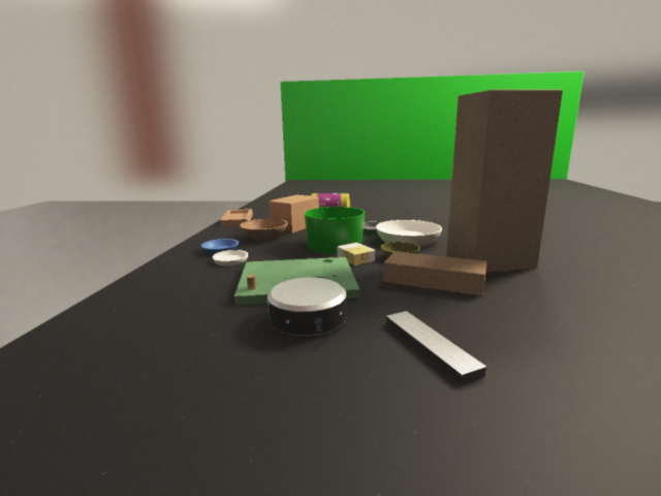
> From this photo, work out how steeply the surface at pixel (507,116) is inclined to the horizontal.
Roughly 90°
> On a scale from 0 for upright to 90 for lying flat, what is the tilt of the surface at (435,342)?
Roughly 90°
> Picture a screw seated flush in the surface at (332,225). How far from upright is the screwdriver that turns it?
Roughly 85°
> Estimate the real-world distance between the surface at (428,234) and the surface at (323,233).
Roughly 9in
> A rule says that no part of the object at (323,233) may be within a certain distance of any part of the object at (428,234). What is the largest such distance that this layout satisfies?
Roughly 1in
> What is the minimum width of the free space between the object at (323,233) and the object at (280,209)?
Roughly 3in
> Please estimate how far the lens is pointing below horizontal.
Roughly 17°
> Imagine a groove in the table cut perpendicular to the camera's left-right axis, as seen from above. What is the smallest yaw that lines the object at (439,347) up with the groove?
Roughly 24°
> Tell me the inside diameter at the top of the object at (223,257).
Roughly 2in
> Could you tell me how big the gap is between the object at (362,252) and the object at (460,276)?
Roughly 2in
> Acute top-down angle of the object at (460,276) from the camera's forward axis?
Roughly 66°
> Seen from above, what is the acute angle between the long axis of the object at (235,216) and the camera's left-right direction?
Roughly 84°
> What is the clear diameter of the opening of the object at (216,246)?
Roughly 2in
